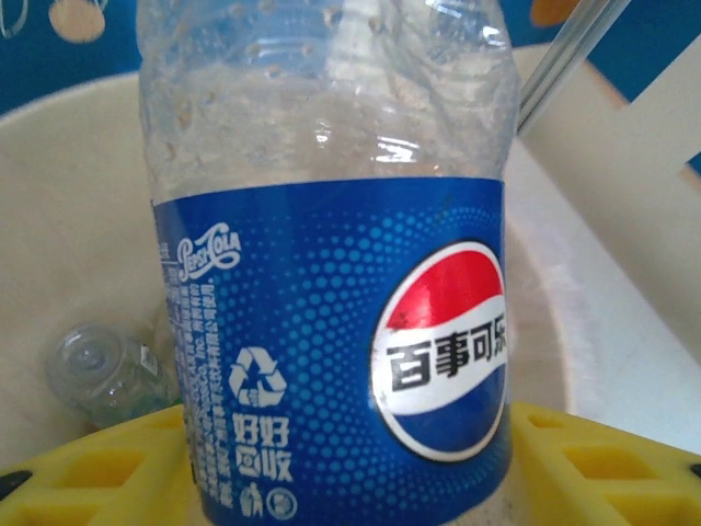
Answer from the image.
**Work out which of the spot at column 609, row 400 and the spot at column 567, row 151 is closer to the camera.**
The spot at column 609, row 400

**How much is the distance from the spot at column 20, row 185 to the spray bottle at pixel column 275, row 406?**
I can't answer that: there isn't a spray bottle in the photo.

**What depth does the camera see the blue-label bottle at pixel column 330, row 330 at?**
5.4 cm

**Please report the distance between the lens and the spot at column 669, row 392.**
54.1 cm

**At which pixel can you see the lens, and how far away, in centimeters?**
I'd need a view that shows the lens, and this one doesn't.

